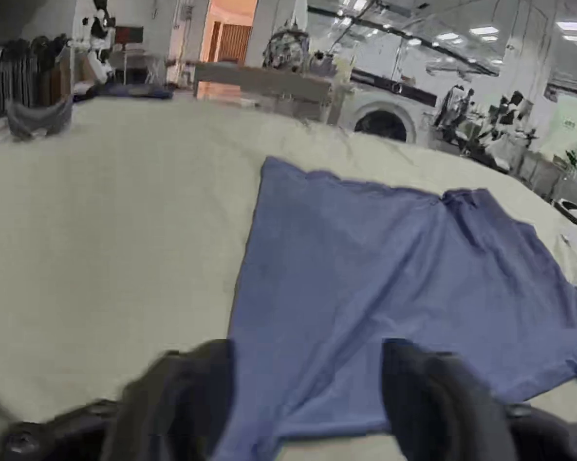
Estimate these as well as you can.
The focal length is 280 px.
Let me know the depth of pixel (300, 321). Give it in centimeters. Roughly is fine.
That's 25 cm.
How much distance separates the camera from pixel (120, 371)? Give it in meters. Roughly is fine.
About 0.17 m.
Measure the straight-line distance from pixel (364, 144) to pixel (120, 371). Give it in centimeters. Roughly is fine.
91 cm or so.
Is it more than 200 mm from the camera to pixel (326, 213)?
yes
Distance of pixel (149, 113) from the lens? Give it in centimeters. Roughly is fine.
71 cm, roughly.
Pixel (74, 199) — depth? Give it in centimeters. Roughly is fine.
Approximately 32 cm.
